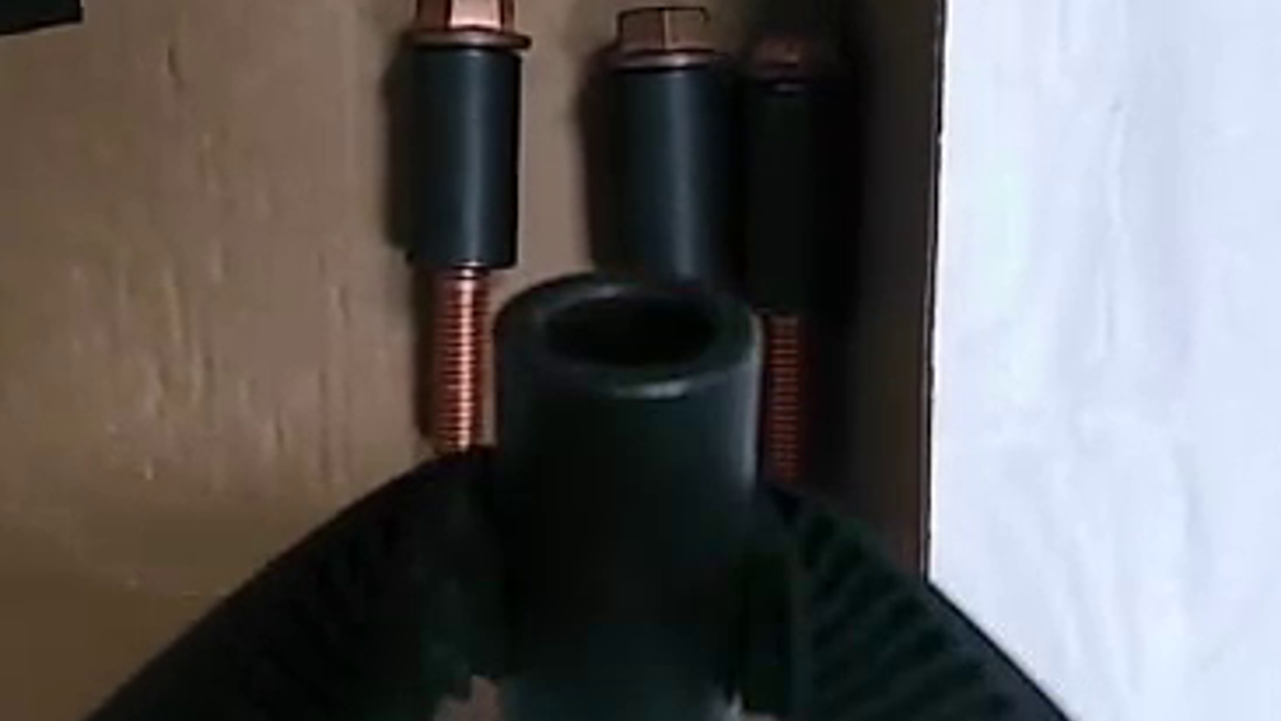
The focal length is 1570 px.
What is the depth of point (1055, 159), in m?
0.249
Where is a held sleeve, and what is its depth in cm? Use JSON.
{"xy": [628, 393], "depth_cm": 11.6}
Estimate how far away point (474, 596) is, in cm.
12.7
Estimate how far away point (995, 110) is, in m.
0.249
